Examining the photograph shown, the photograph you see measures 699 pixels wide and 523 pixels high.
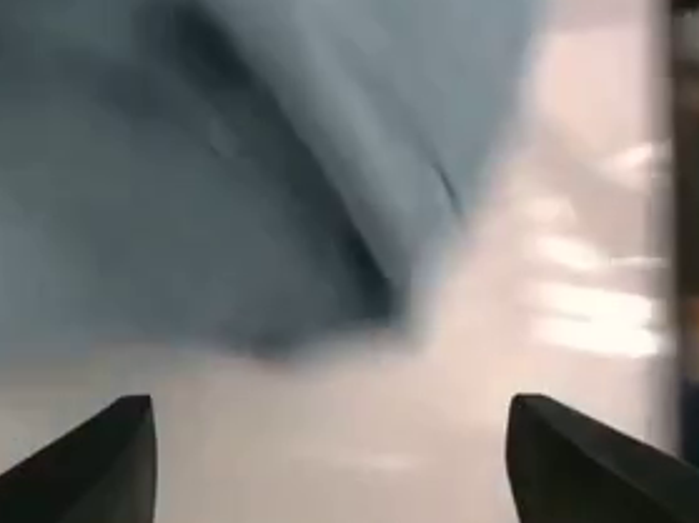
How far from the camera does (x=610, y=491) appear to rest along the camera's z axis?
0.082 meters

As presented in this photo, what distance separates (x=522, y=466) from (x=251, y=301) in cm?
15.2

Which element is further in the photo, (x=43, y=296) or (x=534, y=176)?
(x=534, y=176)

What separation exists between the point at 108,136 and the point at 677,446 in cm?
24.7

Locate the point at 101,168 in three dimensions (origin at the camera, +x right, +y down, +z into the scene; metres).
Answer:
(-0.072, -0.027, 0.230)

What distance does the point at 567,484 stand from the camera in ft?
0.299

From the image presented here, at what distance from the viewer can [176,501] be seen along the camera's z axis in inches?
8.76

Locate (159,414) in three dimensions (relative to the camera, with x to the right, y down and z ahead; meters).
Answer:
(-0.055, 0.044, 0.226)

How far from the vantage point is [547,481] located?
96 millimetres

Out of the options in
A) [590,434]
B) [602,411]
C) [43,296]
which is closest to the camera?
[590,434]

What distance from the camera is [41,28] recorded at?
8.92 inches

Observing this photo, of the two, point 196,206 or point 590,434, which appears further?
point 196,206

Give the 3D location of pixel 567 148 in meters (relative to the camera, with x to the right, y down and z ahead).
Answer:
(0.086, -0.045, 0.341)

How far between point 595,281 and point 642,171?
0.061m

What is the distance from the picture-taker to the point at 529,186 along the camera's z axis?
0.325 m

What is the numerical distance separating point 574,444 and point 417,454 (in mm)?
184

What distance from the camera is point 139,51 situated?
0.771 feet

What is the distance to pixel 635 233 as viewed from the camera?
350mm

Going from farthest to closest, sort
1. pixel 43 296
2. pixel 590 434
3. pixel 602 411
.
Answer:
pixel 602 411, pixel 43 296, pixel 590 434

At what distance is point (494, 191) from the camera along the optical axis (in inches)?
12.39

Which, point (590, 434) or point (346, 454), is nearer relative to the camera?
point (590, 434)

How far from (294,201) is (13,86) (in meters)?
0.090
